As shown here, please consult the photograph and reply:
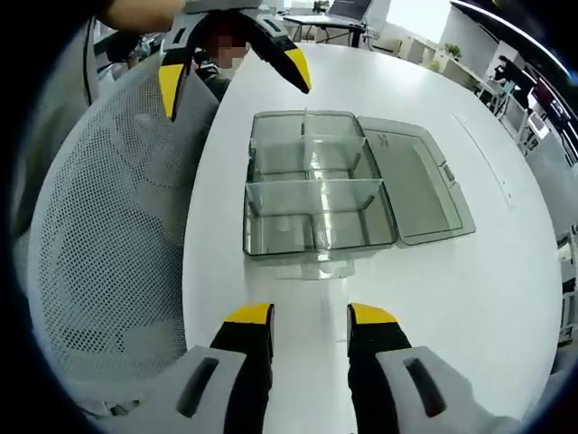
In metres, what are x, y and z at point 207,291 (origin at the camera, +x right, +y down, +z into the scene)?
(-0.090, 0.067, 0.154)

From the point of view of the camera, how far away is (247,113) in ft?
0.854

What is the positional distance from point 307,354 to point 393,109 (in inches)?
15.75

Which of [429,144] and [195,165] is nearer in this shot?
[429,144]

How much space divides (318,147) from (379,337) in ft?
0.547

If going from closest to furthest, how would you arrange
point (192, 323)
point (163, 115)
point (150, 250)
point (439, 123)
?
point (192, 323) < point (150, 250) < point (163, 115) < point (439, 123)

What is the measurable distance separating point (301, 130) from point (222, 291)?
199 mm

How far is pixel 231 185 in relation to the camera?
0.661ft

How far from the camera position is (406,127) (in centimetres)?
21.3

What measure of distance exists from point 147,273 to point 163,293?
0.027m

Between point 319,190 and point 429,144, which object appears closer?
point 319,190

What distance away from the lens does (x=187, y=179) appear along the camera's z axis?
0.231m

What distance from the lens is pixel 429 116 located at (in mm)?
305

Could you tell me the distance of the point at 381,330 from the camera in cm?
7.0

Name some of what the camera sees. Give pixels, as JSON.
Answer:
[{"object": "small clear divider", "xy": [325, 268]}, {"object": "clear compartment box", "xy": [316, 185]}]

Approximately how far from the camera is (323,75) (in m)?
0.337

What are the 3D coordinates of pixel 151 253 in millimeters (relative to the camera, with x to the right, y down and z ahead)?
(-171, 38, 163)

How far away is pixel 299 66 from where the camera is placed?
5.11 inches
